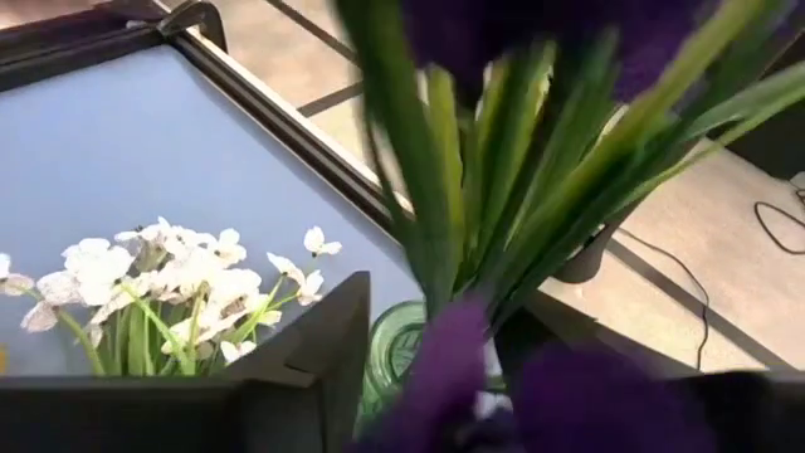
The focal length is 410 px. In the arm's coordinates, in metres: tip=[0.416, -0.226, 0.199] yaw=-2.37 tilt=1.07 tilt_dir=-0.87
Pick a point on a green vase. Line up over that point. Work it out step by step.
Green vase: pixel (395, 334)
Spot straight below the gripper: (439, 292)
Offset right in the picture ≈ -0.004 m
Offset up in the picture ≈ 0.018 m, after correcting for the viewing angle (in raw pixels, the point is below the landing spot)
Picture right, in the arm's axes = (cos(yaw), sin(yaw)) = (cos(-2.37), sin(-2.37)) = (-0.717, -0.697)
Picture up, in the arm's axes = (-sin(yaw), cos(yaw)) = (0.697, -0.717)
Move = offset right · picture right + offset up · picture up = -0.004 · (-0.717, -0.697) + 0.018 · (0.697, -0.717) = (0.015, -0.010) m
New position = tip + move = (0.416, -0.226) + (0.015, -0.010) = (0.431, -0.236) m
Length of the move = √(0.015² + (-0.010)²) = 0.018 m
Lined up before moving (within 0.02 m)? 0.018 < 0.02, so yes
